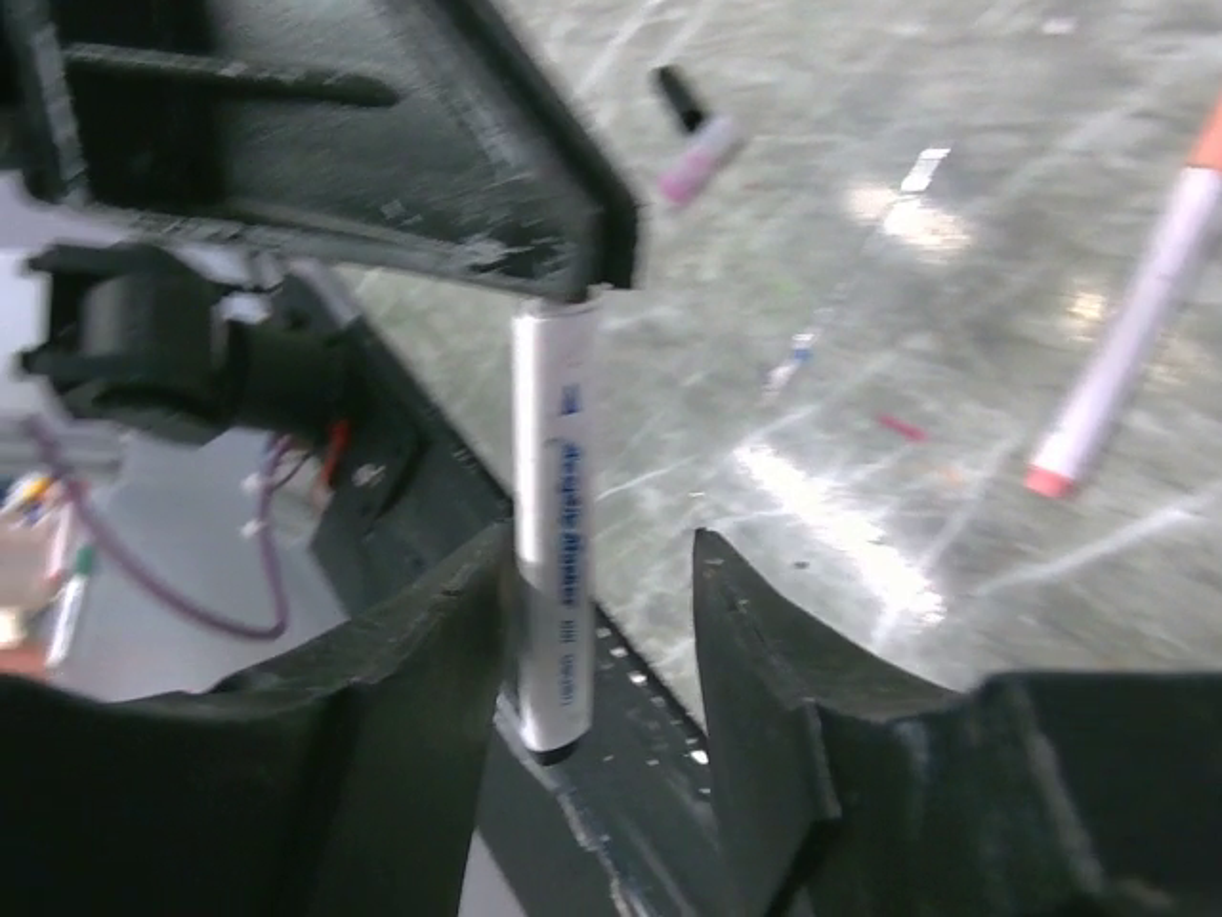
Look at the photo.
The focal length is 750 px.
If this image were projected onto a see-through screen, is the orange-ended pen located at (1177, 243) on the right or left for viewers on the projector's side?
right
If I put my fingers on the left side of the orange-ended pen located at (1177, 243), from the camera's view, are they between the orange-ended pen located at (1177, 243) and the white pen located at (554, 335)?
yes
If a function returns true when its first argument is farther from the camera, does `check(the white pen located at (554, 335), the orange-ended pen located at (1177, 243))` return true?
no
